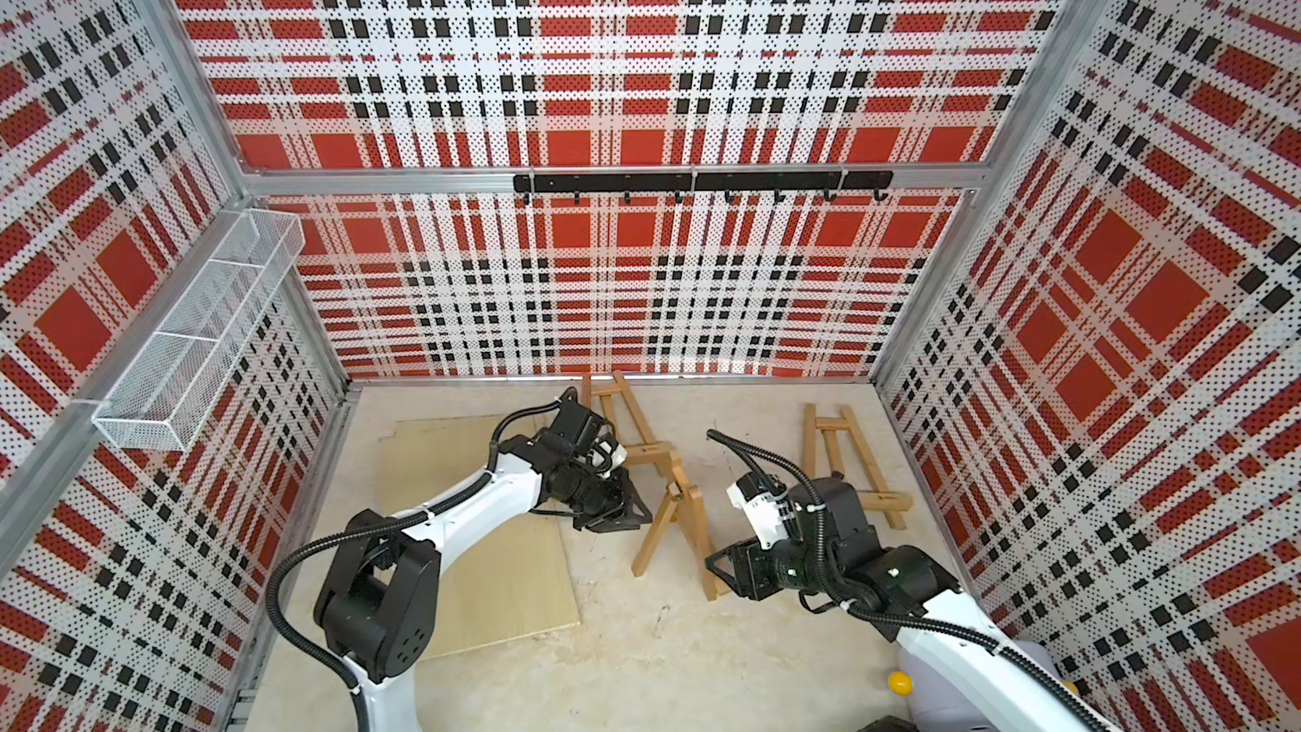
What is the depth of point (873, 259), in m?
1.057
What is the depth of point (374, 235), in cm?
100.6
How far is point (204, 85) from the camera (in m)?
0.806
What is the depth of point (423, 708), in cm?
81.4
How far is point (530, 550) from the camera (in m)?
0.950
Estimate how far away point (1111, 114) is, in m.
0.725
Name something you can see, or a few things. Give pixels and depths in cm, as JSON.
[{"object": "white wire mesh basket", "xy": [156, 400], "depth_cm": 69.5}, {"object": "black hook rail", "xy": [575, 181], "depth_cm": 89.8}]
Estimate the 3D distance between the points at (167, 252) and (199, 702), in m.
0.640
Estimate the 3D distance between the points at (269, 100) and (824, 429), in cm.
109.1
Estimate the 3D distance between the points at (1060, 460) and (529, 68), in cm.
92.9
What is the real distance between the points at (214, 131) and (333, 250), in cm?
23.9
